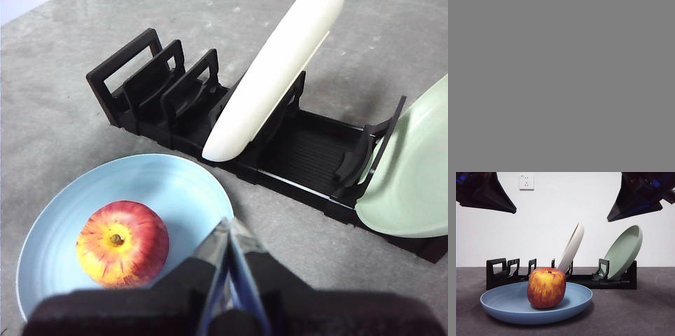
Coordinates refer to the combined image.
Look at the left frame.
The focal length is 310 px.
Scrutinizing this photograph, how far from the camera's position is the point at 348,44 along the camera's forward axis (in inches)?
19.11

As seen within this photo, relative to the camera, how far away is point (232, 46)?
518 millimetres

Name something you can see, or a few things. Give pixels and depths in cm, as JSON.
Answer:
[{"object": "apple", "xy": [124, 244], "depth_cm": 24.9}, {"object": "plate", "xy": [162, 189], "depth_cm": 35.0}]

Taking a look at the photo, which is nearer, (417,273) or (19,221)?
(417,273)

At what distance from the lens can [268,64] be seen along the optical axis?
0.671 feet

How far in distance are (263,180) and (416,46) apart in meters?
0.331

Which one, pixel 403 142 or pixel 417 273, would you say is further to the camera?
pixel 403 142

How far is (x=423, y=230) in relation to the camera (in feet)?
0.643

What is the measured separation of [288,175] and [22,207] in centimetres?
30.0

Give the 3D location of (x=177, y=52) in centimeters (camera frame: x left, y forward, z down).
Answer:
(6.7, 41.2, -15.0)

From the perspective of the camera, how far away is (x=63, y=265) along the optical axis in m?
0.302

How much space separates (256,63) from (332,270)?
190 mm

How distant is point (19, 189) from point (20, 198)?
16 mm

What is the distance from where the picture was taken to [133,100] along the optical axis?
379 mm

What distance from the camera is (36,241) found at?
0.303 meters

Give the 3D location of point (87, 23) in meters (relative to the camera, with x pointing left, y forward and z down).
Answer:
(0.279, 0.622, -0.282)

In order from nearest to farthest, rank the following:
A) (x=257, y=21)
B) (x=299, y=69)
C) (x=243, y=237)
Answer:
(x=243, y=237)
(x=299, y=69)
(x=257, y=21)

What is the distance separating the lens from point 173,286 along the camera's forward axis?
7.9cm
